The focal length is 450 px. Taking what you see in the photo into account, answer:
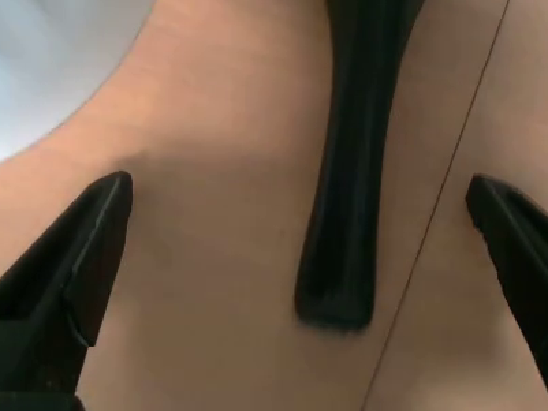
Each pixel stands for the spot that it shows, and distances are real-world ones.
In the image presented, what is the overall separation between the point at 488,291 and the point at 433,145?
0.044m

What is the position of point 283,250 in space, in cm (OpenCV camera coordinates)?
(0.3, 1.2, 12.5)

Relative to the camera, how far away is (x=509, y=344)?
125 millimetres

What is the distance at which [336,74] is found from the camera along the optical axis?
0.123 meters

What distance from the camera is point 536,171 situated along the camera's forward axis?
12.9 cm

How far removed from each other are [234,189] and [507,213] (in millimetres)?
70

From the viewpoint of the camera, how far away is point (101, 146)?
0.126 metres

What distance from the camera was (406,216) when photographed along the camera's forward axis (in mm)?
126

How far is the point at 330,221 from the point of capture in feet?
0.391

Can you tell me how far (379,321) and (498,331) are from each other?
1.32 inches

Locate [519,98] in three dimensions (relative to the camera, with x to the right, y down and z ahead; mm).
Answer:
(72, -31, 131)

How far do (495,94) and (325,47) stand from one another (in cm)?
5.2

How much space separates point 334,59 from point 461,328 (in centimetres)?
8.3

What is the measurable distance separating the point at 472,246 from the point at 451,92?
0.147ft

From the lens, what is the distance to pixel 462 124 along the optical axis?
0.423 ft

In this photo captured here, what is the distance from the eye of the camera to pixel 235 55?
5.01 inches

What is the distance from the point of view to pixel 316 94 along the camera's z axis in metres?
0.127

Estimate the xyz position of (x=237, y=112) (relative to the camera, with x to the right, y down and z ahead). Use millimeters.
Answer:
(-11, -26, 126)
